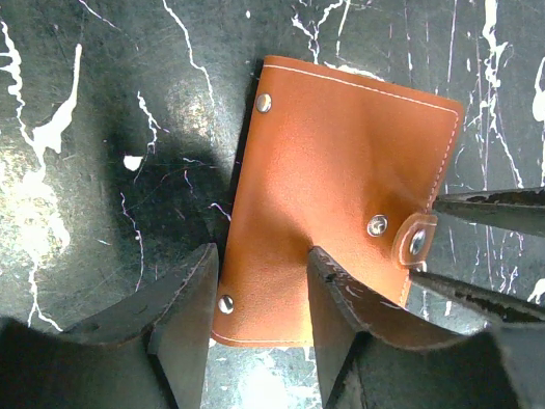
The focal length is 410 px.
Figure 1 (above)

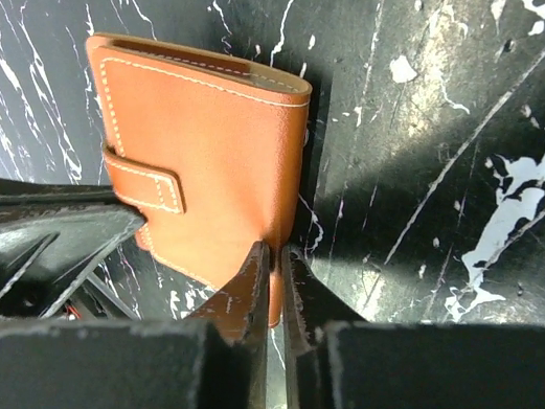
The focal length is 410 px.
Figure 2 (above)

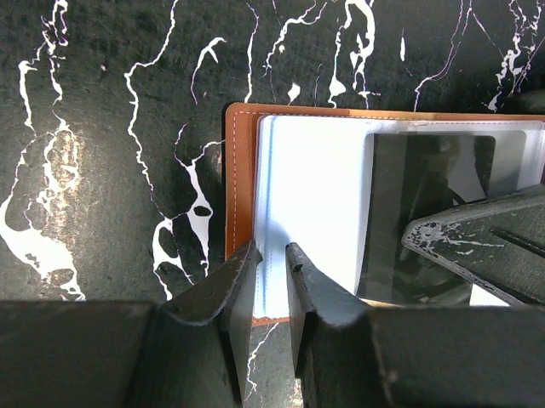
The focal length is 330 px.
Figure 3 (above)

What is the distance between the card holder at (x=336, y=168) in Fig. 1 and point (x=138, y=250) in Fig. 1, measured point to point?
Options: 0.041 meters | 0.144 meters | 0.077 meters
0.077 meters
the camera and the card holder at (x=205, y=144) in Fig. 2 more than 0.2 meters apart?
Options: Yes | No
No
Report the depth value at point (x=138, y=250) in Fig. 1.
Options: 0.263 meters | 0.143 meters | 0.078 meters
0.143 meters
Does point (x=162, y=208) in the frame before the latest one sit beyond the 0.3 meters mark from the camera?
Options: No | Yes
No
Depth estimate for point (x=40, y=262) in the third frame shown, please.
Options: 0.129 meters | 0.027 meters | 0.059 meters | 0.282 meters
0.129 meters
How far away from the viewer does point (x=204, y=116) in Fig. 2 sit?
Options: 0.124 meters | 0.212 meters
0.124 meters
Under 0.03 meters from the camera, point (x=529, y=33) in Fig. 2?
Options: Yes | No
No
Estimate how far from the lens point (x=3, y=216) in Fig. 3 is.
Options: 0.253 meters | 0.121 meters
0.121 meters
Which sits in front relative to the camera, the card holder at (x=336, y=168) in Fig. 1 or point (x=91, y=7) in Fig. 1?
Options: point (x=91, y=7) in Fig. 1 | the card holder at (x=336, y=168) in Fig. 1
point (x=91, y=7) in Fig. 1
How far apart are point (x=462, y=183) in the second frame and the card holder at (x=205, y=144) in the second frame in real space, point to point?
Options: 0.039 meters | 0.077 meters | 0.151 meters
0.077 meters
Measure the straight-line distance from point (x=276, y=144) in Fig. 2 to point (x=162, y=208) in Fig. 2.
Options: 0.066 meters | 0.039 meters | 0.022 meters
0.066 meters
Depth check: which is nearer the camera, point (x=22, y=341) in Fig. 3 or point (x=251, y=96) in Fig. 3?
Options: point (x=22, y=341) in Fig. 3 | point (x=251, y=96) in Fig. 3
point (x=22, y=341) in Fig. 3
